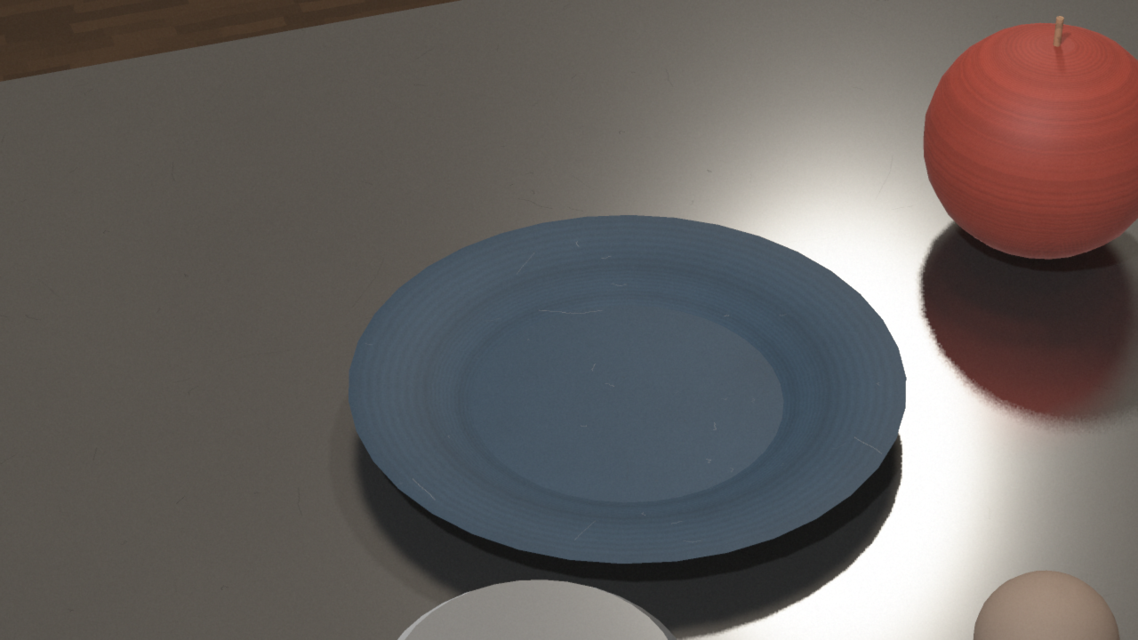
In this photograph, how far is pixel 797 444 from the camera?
0.78 meters

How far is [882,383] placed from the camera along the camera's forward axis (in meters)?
0.79

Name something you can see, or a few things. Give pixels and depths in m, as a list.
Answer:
- plate [627,388]: 0.807 m

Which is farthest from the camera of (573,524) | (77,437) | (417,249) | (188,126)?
(188,126)

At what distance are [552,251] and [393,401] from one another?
9.5cm

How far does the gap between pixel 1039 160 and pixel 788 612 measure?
187mm

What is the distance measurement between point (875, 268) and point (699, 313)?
69 mm

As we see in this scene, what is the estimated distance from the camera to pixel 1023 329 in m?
0.84

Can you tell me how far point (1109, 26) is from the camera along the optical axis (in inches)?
39.10

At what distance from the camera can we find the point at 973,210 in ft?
2.75

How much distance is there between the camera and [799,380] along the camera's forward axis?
0.81 meters

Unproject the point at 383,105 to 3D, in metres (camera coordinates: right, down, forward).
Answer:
(-0.070, -0.082, 0.952)

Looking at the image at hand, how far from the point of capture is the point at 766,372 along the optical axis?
0.81 meters

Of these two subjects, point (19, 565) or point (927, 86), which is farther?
point (927, 86)

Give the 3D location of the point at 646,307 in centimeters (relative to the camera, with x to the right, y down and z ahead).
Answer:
(2.6, -0.4, 84.1)

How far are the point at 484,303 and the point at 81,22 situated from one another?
190.0 centimetres

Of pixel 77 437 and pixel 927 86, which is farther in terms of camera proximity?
pixel 927 86

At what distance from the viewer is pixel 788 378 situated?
31.81 inches
